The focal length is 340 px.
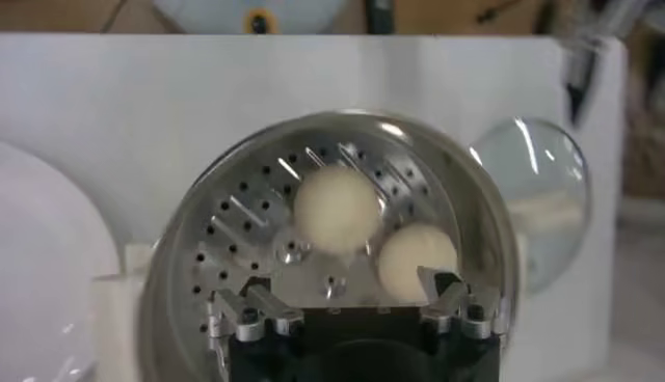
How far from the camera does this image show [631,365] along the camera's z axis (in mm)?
665

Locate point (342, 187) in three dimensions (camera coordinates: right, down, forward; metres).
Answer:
(0.006, -0.008, 0.271)

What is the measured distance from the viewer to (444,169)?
30.5cm

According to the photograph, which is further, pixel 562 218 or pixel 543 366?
pixel 543 366

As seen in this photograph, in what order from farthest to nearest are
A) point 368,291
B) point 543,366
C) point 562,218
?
point 543,366
point 562,218
point 368,291

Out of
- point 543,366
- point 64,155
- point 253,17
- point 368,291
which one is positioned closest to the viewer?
point 368,291

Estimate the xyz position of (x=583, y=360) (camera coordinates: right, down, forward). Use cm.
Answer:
(47.6, 31.3, 65.0)

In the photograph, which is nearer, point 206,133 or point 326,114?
point 326,114

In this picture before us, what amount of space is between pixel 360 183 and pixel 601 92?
54.9cm

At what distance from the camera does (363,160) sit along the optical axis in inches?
12.38

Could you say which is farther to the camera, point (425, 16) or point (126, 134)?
point (425, 16)

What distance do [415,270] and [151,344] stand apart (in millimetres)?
216

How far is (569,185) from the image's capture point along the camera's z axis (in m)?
0.57

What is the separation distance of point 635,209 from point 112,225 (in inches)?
67.56

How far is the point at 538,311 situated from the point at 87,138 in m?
0.72

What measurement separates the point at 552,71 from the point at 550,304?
39.9 cm

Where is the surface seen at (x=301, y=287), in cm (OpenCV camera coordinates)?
(-3.1, 8.2, 31.4)

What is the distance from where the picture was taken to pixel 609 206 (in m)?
0.60

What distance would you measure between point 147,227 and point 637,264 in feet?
4.53

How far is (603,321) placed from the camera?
644 mm

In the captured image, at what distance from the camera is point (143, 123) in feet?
1.28

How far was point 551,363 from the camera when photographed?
627 millimetres

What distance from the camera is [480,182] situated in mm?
263
